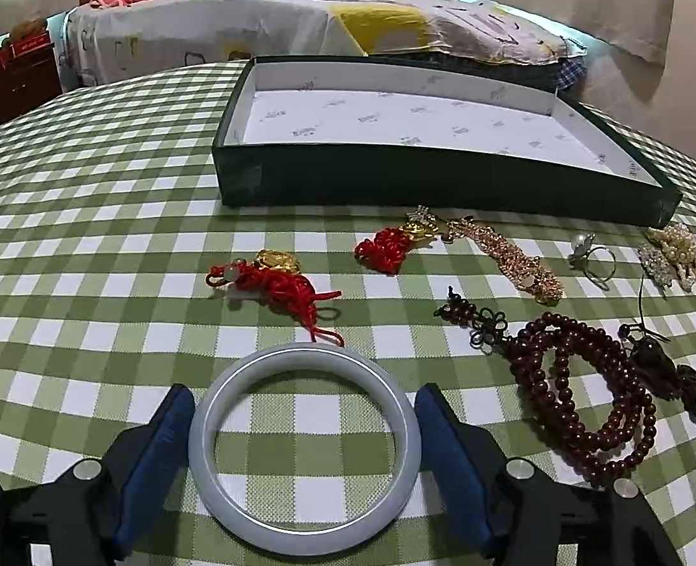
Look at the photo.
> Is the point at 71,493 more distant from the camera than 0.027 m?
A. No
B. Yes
B
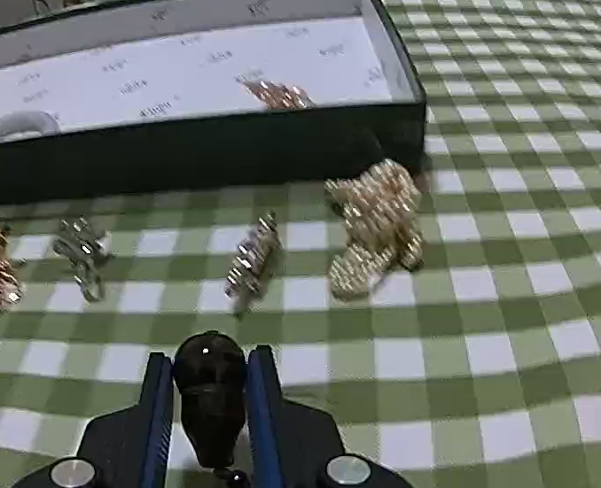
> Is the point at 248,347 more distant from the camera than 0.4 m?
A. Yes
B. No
B
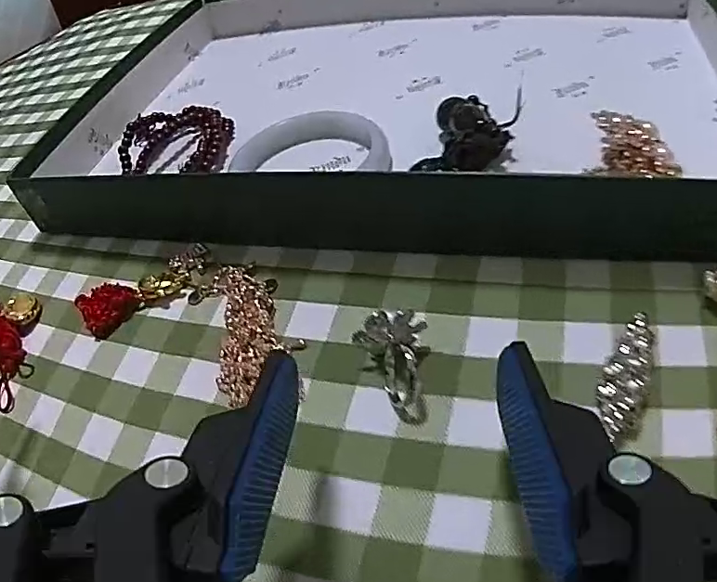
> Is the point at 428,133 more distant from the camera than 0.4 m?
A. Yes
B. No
B
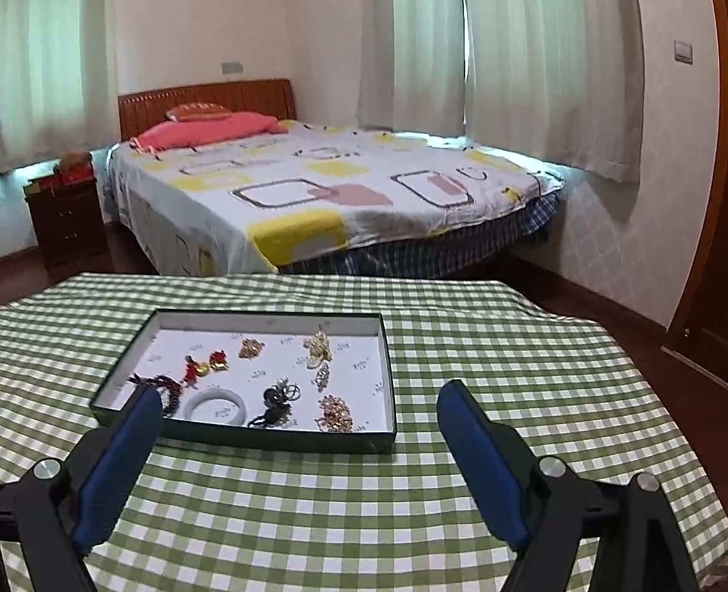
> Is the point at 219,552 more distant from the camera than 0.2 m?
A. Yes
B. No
A
